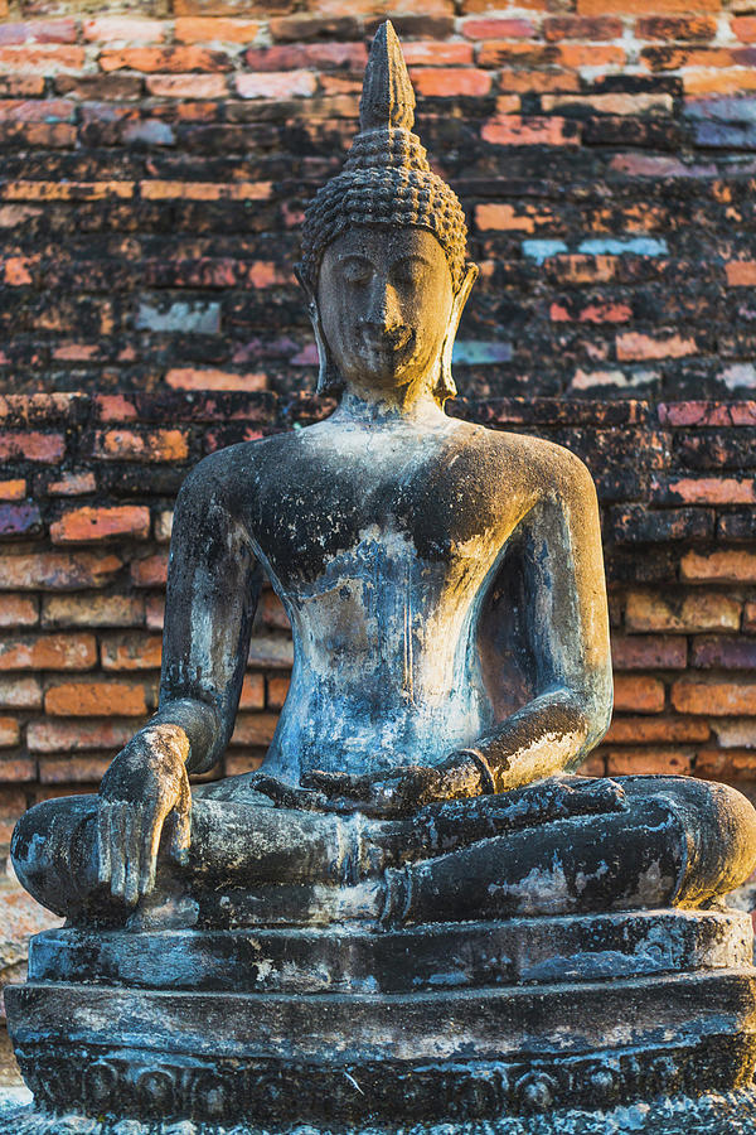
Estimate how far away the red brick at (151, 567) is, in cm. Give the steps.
Edges: (130, 569), (167, 569)
Actual span ≈ 10.2 cm
Span in the image = 167 − 130 = 37 px
Focal length ≈ 1600 px
Depth = focal length × actual span ÷ span in the image = 1600 × 10.2 ÷ 37 = 441.1 cm
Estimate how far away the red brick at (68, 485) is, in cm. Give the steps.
Edges: (47, 484), (96, 484)
Actual span ≈ 13.5 cm
Span in the image = 96 − 47 = 49 px
Depth = focal length × actual span ÷ span in the image = 1600 × 13.5 ÷ 49 = 440.8 cm
